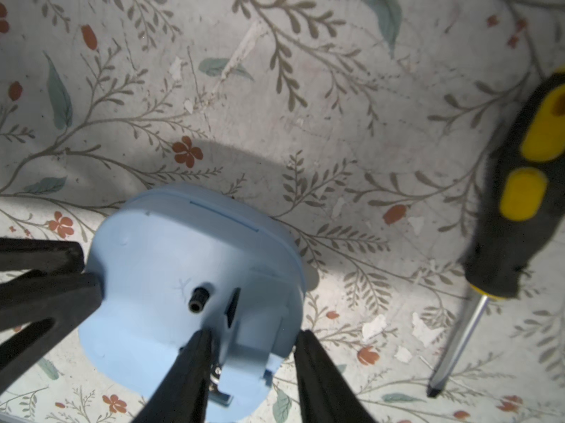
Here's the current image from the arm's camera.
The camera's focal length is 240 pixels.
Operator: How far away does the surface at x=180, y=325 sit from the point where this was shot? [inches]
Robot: The camera sees the surface at x=180, y=325 at a depth of 3.5 in.
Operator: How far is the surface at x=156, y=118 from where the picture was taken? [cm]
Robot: From the lens, the surface at x=156, y=118 is about 10.7 cm away.
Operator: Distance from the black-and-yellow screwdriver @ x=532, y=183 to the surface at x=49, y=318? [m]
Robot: The black-and-yellow screwdriver @ x=532, y=183 lies at a distance from the surface at x=49, y=318 of about 0.171 m.
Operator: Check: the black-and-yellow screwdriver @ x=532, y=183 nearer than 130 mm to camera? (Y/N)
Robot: Y
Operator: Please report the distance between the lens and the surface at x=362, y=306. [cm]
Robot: The depth of the surface at x=362, y=306 is 13.5 cm.
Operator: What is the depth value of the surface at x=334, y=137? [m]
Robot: In camera coordinates, the surface at x=334, y=137 has a depth of 0.109 m.
